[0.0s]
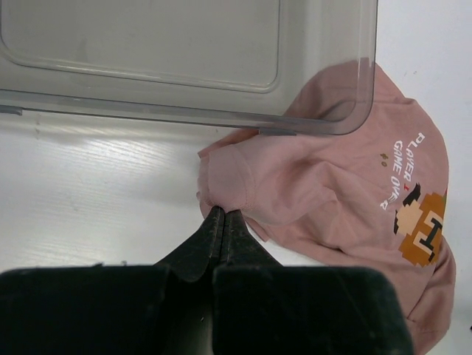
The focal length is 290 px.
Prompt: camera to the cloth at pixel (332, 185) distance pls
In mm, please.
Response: 344 millimetres

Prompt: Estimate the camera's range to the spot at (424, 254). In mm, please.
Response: 388 millimetres

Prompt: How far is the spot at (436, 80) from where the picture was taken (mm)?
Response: 427 millimetres

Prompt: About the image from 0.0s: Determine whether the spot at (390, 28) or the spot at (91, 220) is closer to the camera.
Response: the spot at (91, 220)

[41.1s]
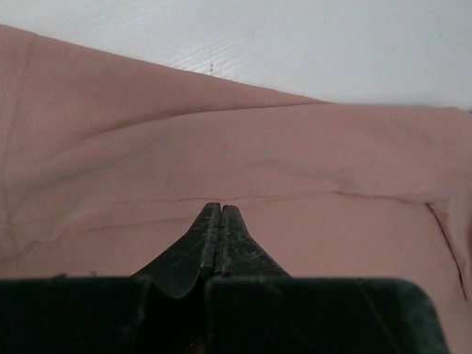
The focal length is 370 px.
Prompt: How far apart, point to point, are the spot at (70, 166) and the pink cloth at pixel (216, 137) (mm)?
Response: 90 millimetres

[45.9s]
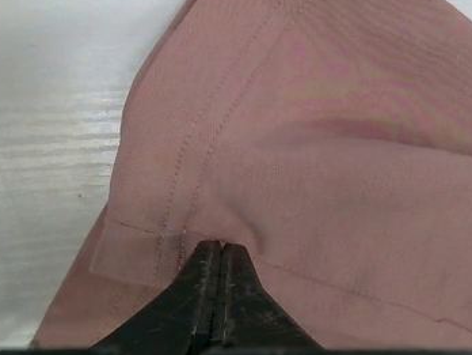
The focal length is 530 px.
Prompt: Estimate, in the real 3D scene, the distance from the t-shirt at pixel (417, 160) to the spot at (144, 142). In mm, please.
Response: 86 millimetres

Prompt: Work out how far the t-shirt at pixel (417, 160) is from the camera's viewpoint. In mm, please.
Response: 167 millimetres

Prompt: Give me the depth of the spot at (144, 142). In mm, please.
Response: 162 millimetres

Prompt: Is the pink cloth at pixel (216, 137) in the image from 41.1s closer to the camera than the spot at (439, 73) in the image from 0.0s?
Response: yes

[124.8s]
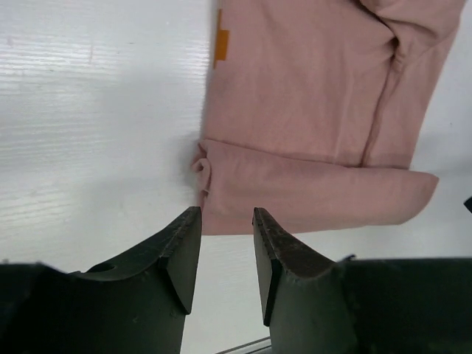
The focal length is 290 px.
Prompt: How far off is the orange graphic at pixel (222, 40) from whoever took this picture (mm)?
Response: 224 millimetres

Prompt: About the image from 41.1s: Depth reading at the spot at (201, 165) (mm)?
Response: 240 millimetres

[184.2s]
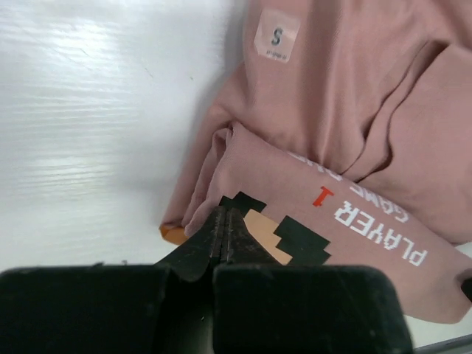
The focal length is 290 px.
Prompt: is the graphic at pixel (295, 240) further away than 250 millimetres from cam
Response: no

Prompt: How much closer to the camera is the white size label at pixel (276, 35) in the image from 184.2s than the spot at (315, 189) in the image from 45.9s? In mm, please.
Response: 23 millimetres

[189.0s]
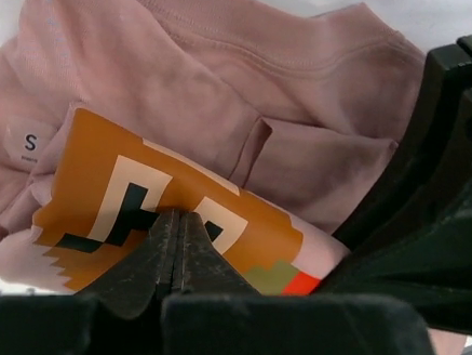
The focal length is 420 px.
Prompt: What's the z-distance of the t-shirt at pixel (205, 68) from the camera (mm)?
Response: 181 millimetres

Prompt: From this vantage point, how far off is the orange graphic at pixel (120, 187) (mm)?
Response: 134 millimetres

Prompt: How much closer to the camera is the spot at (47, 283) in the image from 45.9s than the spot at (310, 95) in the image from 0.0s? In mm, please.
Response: 172 millimetres

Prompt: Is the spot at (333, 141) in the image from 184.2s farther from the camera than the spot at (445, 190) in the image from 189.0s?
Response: yes

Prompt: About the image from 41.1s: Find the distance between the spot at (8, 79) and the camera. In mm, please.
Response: 195 millimetres

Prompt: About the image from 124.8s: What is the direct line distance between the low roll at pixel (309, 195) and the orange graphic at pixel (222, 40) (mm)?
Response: 151 millimetres

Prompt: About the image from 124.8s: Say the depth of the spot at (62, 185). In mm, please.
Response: 219 millimetres

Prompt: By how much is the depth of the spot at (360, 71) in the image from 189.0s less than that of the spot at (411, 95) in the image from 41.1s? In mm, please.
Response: 119 millimetres

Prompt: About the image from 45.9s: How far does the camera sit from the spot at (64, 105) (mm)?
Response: 170 millimetres

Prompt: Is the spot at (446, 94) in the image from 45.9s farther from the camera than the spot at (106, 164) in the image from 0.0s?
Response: no

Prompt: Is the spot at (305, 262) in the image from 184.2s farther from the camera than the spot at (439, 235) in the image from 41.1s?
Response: no

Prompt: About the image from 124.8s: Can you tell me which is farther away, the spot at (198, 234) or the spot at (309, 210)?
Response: the spot at (309, 210)

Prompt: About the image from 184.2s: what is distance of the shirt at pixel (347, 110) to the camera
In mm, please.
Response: 170 millimetres

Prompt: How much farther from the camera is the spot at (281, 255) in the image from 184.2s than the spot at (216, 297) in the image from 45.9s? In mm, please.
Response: 82 millimetres

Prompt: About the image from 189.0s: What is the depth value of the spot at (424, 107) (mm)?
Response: 164 millimetres

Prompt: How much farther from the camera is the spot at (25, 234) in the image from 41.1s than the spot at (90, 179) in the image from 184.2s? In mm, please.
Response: 35 millimetres

